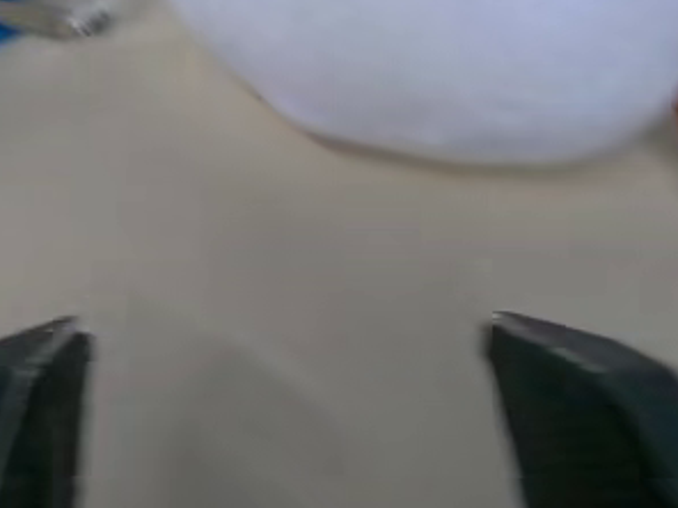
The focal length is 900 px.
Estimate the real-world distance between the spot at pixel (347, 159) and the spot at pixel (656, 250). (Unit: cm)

5.1 cm

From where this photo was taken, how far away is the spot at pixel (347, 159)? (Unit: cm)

15.5 cm

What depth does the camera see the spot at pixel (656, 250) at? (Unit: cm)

14.8 cm

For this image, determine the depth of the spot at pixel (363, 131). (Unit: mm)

147 mm

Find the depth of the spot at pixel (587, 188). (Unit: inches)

6.1 in

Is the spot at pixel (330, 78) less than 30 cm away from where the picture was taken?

yes

